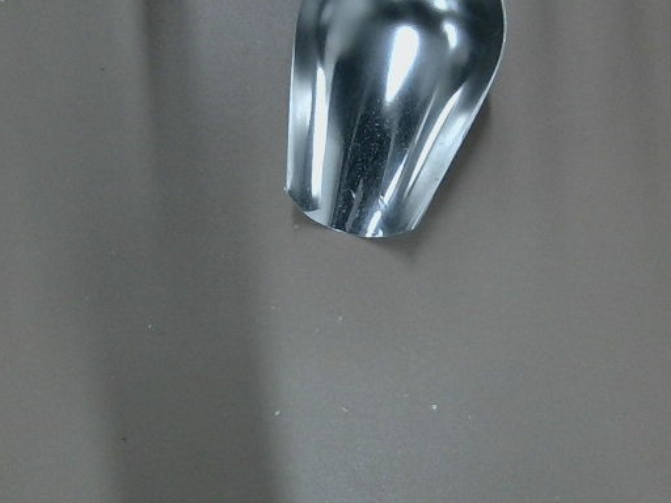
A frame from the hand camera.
If I'm looking through this camera, how far away is point (439, 105) (inches)? Format: JSON Answer: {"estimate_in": 11.7}
Work out how far point (376, 266) is from point (439, 105). Use inches. Format: JSON Answer: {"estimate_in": 3.5}
Looking at this photo, what's the depth of point (376, 266) (inches)? Format: JSON Answer: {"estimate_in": 12.6}
What is the distance between point (366, 263) and point (437, 253), measured point to point (inches)? Format: JSON Answer: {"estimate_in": 1.5}
What's the camera depth reading for point (366, 263) (inches)? Format: JSON Answer: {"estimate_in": 12.6}
does point (613, 342) sit further than 28 inches away from the lens
Format: JSON Answer: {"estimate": false}
Let me know the depth of point (257, 9). Use inches. Format: JSON Answer: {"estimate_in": 12.4}
How far is point (437, 253) from where the picture was taken (inches)? Format: JSON Answer: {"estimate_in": 12.6}
